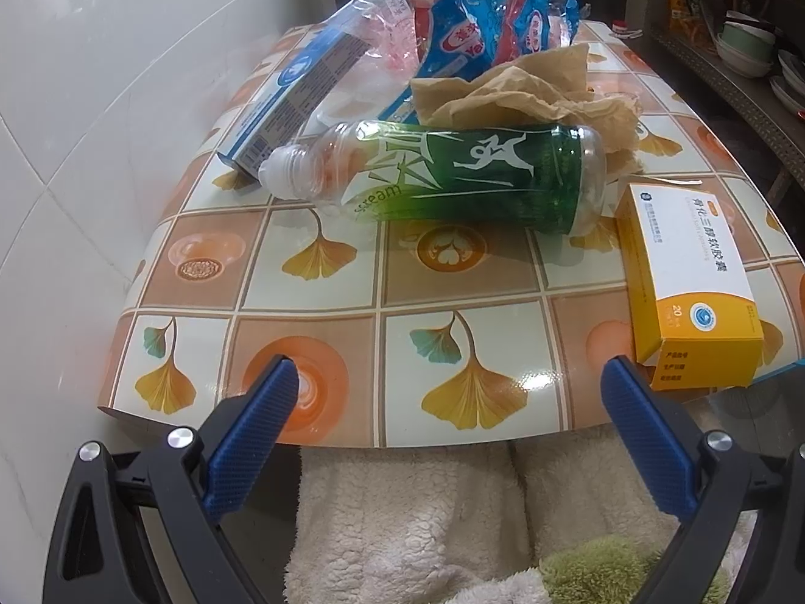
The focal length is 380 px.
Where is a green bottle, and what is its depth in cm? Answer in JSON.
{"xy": [534, 177], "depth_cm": 20.3}
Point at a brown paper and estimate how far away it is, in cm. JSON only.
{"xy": [544, 86], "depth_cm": 22.2}
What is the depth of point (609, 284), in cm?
22.0
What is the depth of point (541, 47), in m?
0.279
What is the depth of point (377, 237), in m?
0.261
